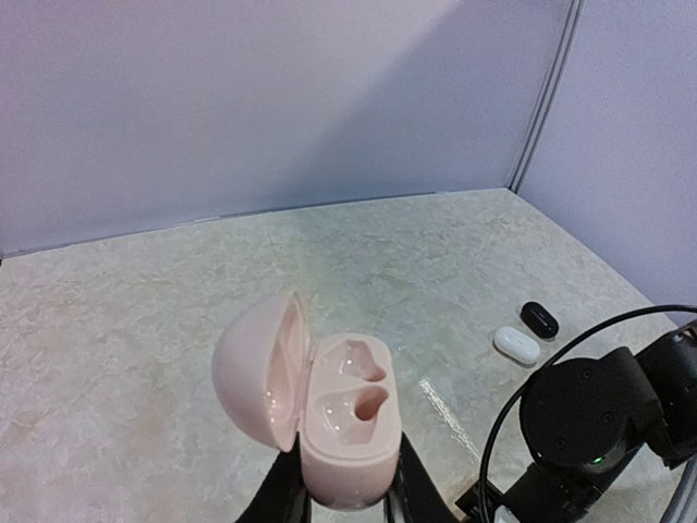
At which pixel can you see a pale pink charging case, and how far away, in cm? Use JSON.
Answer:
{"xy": [340, 423], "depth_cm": 7.2}

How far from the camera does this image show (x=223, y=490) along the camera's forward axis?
25.7cm

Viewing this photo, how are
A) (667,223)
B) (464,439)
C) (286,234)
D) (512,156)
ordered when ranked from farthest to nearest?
(512,156)
(667,223)
(286,234)
(464,439)

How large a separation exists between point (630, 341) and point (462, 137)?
53.8 centimetres

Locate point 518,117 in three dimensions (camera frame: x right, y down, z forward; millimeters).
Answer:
(433, -347, 814)

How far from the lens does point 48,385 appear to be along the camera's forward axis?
0.282 meters

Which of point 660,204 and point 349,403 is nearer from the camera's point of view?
point 349,403

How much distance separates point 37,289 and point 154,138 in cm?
26.4

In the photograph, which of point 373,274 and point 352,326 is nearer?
point 352,326

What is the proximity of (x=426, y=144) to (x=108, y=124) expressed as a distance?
1.899 feet

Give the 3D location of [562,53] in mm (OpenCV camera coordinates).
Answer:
(547, -510, 730)

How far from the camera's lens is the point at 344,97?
1.882 feet

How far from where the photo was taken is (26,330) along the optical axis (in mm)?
321

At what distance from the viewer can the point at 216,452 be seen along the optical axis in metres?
0.284

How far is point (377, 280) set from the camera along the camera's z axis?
1.698 feet

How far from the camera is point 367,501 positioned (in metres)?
0.066

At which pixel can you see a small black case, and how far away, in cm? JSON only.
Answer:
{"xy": [539, 318], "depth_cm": 48.1}

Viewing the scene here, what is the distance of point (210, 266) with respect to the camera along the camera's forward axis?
47.8 cm

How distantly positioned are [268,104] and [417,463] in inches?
21.13
